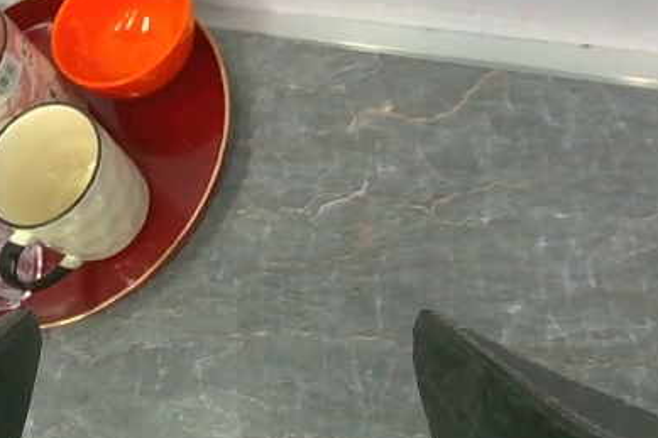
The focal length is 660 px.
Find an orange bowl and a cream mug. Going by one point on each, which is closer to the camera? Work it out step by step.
Orange bowl: at (126, 22), depth ~ 51.2 cm
Cream mug: at (61, 183), depth ~ 43.1 cm
Compare the depths: 43.1 < 51.2
Closer to the camera: cream mug
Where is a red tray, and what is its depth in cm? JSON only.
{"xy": [171, 131], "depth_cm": 50.6}
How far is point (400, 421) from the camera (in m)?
0.393
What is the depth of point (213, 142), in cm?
48.6
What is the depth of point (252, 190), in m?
0.474
